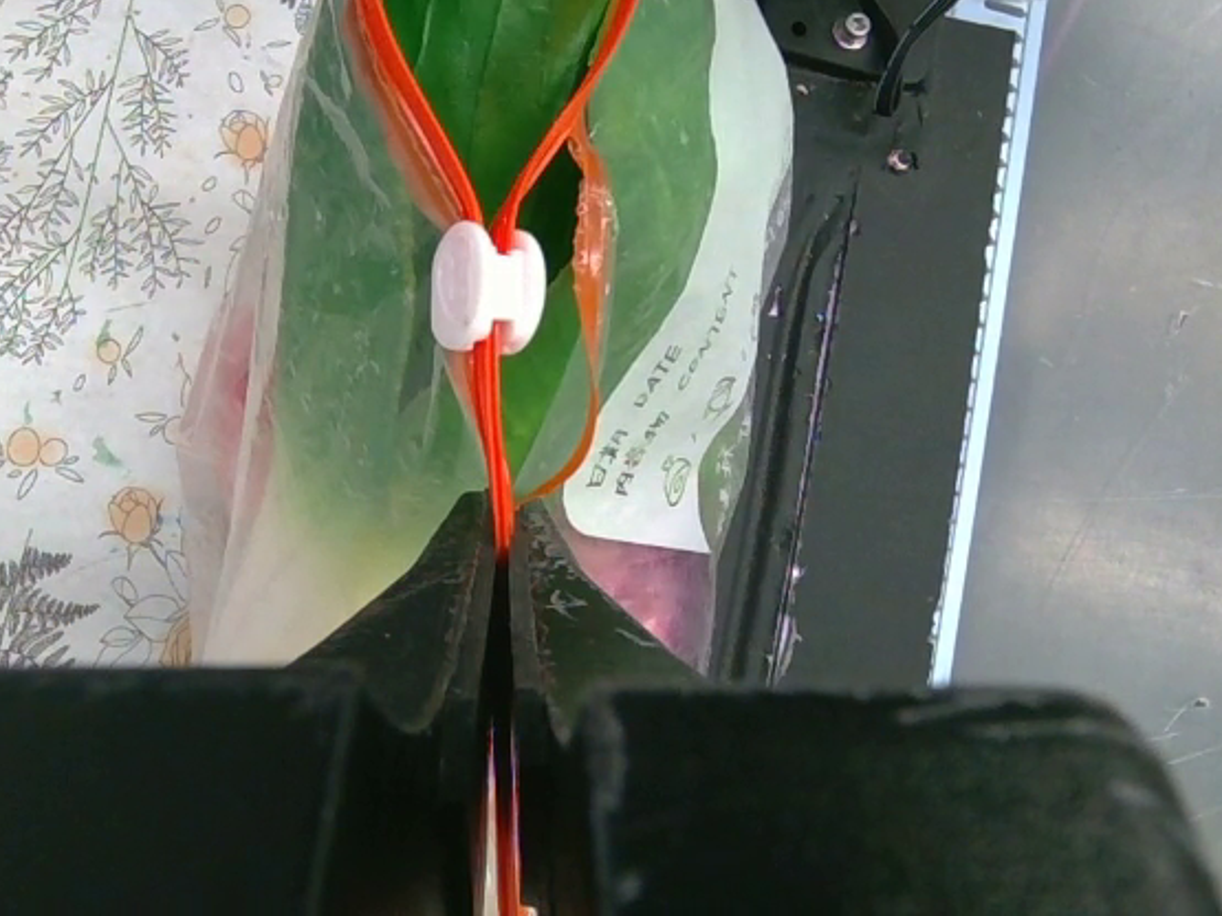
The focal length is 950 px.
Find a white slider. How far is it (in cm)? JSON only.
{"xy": [487, 282], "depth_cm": 11.6}
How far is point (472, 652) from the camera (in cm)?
8.6
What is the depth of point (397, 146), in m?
0.125
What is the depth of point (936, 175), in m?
0.369
